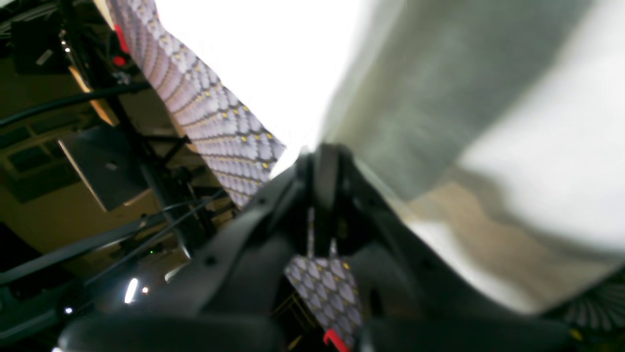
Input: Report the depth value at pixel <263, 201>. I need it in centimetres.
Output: approx. 8.8 centimetres
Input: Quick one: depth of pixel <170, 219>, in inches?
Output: approx. 22.2 inches
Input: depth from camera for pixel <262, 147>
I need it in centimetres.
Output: approx. 25.3 centimetres
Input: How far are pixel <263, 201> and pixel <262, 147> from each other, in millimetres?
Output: approx. 173 millimetres
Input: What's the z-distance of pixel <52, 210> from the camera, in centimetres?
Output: approx. 322.9 centimetres
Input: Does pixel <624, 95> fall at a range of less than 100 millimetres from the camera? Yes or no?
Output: yes
